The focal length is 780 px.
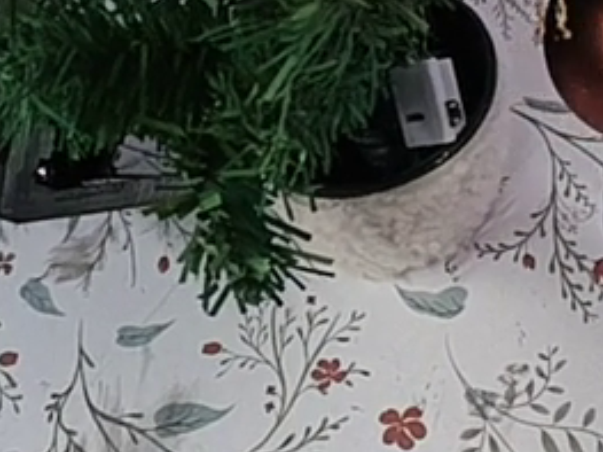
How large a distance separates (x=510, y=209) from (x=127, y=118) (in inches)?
7.28

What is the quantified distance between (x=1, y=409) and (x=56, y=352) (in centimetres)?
3.6

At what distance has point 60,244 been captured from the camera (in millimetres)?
361

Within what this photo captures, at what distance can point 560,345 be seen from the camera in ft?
0.880

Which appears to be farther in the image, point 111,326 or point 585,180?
point 111,326

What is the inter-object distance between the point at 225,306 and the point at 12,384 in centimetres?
10.4

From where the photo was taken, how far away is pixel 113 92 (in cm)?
15.9

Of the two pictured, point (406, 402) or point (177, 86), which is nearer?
point (177, 86)

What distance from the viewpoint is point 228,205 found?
171 millimetres

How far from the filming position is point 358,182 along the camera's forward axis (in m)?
0.244

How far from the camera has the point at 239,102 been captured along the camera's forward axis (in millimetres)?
157

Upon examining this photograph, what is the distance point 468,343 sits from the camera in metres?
0.280

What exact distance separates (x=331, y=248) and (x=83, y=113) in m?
0.146

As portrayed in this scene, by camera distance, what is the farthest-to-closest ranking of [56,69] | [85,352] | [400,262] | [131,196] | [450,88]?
1. [85,352]
2. [400,262]
3. [131,196]
4. [450,88]
5. [56,69]

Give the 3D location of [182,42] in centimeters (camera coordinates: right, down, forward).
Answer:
(-2.4, -3.7, 15.5)

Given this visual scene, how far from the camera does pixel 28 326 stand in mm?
340

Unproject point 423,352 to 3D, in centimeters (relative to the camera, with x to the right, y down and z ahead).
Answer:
(4.5, 4.6, 28.3)

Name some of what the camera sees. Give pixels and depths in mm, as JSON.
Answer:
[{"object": "small grey box", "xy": [425, 99], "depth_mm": 236}]
